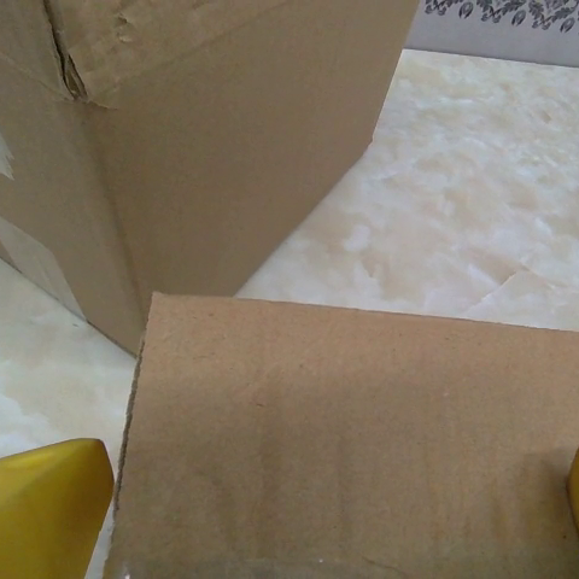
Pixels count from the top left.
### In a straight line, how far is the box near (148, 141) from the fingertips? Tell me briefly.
The Euclidean distance from the gripper fingertips to the box near (148, 141) is 9.9 centimetres.

